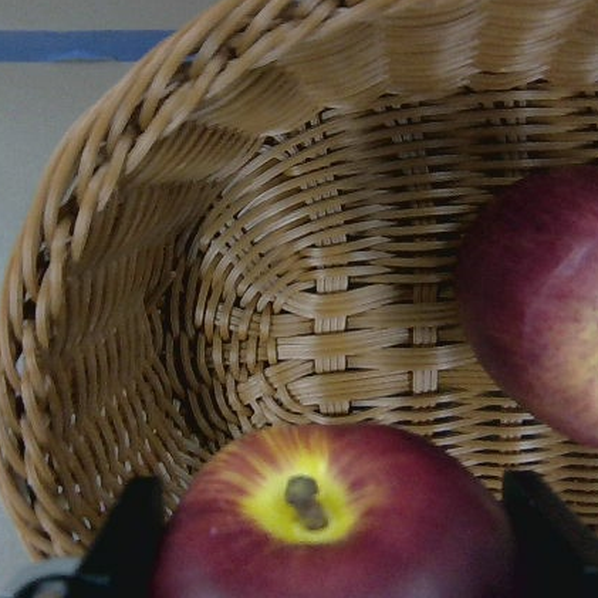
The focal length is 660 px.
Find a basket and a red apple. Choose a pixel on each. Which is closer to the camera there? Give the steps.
Basket: at (230, 263), depth ≈ 22.3 cm
Red apple: at (325, 512), depth ≈ 13.1 cm
Comparison: 13.1 < 22.3
Closer to the camera: red apple
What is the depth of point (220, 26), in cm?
14.8
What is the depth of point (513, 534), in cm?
14.2
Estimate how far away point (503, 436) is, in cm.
23.9
